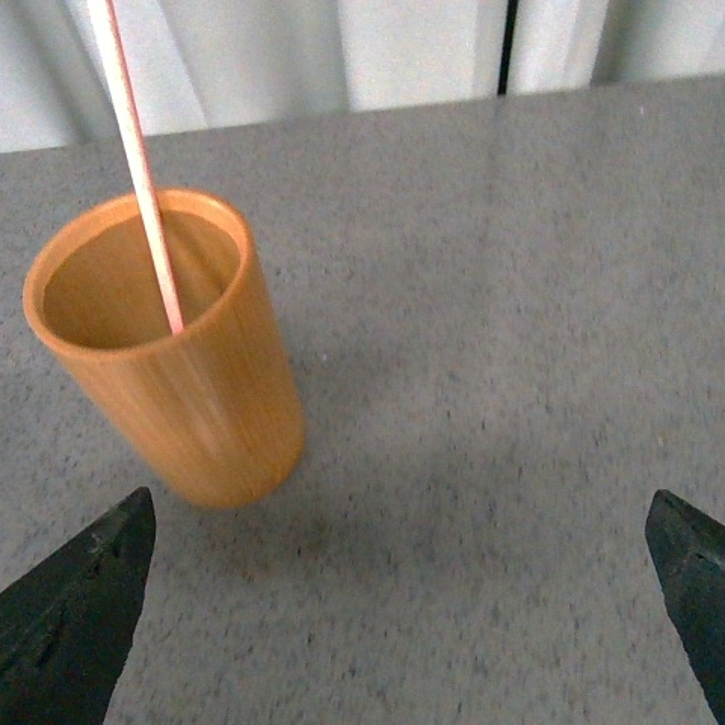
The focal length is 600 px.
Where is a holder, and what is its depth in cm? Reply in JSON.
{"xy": [169, 355], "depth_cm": 18.8}
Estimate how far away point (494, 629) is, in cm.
24.4
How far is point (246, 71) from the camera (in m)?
0.46
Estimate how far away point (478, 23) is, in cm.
42.8
